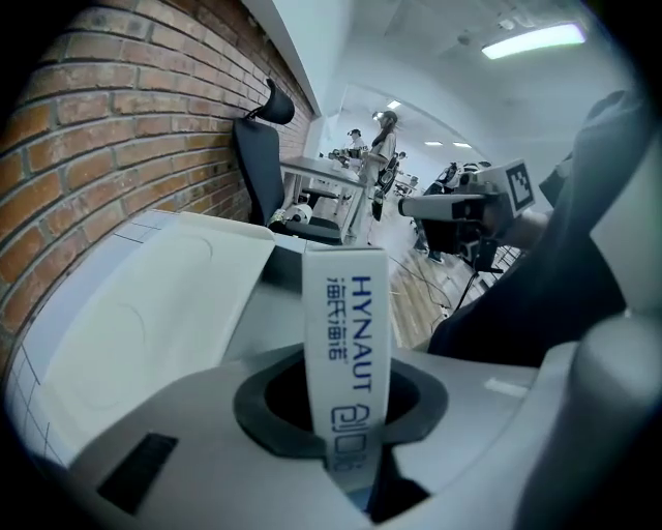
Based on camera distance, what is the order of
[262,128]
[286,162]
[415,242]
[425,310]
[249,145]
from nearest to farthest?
[249,145] → [262,128] → [286,162] → [425,310] → [415,242]

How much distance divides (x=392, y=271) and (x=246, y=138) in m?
1.690

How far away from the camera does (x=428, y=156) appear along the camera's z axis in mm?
3442

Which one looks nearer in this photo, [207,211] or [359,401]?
[359,401]

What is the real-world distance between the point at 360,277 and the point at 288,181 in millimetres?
2048

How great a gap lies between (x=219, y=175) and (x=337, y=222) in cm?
182.5

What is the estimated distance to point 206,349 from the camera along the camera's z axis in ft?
0.258

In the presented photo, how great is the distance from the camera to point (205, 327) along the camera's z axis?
0.088 metres

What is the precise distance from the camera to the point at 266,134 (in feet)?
2.049

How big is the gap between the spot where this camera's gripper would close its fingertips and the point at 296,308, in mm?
97

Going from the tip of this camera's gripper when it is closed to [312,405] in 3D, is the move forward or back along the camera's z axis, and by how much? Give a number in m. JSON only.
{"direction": "back", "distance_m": 0.050}

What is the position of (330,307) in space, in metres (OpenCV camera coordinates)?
(-0.001, 0.017, 0.062)

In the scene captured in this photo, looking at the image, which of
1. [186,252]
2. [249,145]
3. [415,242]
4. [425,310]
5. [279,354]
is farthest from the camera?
[415,242]

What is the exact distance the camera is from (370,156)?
145.1 centimetres

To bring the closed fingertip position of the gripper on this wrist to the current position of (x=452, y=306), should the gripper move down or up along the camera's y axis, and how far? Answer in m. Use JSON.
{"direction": "down", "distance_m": 0.422}

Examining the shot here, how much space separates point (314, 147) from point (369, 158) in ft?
3.467

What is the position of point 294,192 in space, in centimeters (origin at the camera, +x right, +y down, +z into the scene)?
(-56.8, -110.1, 219.5)

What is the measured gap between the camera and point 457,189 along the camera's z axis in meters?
0.185

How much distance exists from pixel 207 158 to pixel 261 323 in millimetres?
654

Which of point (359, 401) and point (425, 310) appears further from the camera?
point (425, 310)

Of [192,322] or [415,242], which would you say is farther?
[415,242]

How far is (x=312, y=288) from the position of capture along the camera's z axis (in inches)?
2.44

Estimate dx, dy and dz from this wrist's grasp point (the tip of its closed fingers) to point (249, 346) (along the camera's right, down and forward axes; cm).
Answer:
(-9.3, 3.1, 3.1)

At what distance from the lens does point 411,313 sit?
1.280m

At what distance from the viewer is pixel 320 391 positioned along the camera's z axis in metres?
0.060

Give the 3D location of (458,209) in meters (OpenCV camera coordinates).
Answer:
(0.146, -0.064, 0.146)

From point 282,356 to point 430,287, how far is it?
6.540ft
